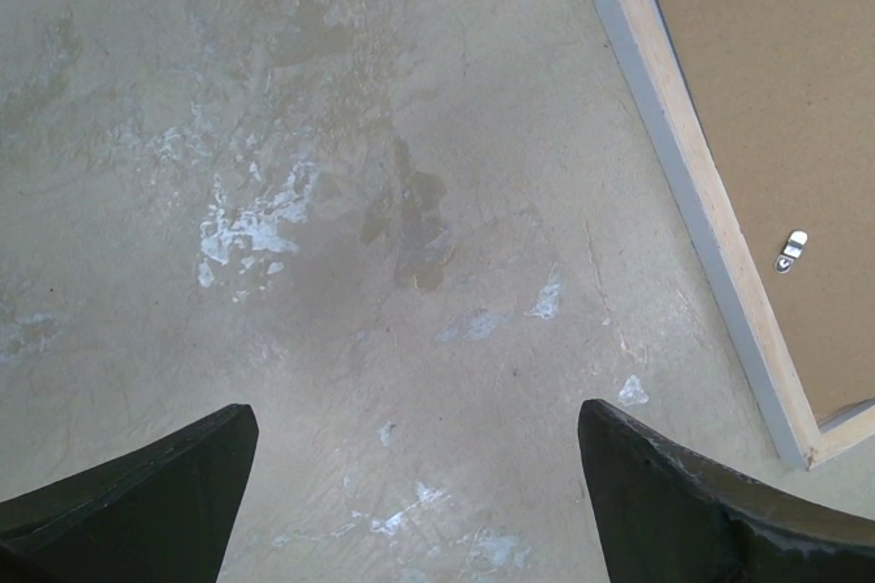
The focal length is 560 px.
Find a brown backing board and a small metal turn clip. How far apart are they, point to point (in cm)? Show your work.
Brown backing board: at (840, 88), depth: about 27.0 cm
Small metal turn clip: at (794, 247), depth: about 28.4 cm
Gap across the image: about 7.7 cm
Depth gap = 28.4 - 27.0 = 1.4 cm
Straight-line distance = sqrt(gap across the image^2 + depth gap^2) = sqrt(7.7^2 + 1.4^2) = 7.8 cm
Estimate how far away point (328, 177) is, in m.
0.27
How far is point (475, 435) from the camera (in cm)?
29.1
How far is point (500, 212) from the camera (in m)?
0.28
